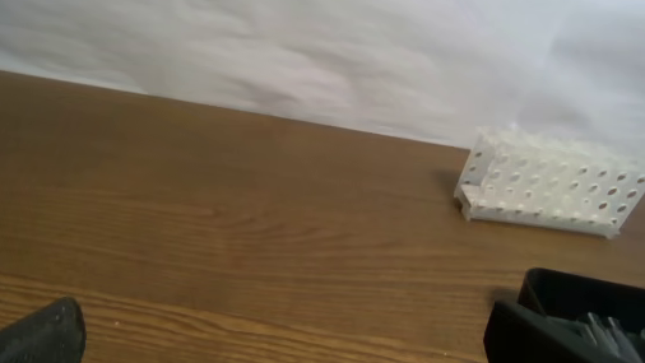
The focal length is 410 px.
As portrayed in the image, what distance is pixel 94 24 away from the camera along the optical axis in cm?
55.7

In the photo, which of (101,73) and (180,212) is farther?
(101,73)

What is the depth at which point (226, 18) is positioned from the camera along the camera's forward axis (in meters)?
0.555

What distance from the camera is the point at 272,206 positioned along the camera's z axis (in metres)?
0.427

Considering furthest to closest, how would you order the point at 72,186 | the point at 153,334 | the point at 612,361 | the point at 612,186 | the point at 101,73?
the point at 101,73, the point at 612,186, the point at 72,186, the point at 153,334, the point at 612,361

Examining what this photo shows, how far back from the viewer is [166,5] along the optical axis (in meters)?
0.544

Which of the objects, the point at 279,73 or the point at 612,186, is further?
the point at 279,73

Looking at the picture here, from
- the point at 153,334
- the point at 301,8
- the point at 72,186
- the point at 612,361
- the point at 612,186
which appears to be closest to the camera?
the point at 612,361

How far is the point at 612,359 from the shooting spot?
2.95 inches

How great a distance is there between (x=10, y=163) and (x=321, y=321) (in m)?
0.357

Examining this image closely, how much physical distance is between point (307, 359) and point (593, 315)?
246 millimetres

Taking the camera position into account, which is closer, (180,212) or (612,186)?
(180,212)

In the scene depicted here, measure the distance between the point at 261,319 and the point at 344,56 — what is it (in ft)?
1.316

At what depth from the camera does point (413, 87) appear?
0.608m

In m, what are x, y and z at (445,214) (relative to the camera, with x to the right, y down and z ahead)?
(0.137, 0.037, 0.481)

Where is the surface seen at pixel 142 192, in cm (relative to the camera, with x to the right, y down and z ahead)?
(-18.3, 1.2, 40.2)

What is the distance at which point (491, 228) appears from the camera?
47.4 centimetres

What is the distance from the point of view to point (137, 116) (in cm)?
54.3

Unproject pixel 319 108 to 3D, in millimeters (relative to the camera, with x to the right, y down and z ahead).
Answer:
(-6, -110, 625)

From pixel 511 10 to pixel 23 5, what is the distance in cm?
67.4

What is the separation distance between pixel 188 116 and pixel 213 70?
0.080 m

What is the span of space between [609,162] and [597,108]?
0.661 ft

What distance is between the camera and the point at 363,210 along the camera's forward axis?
0.454 meters
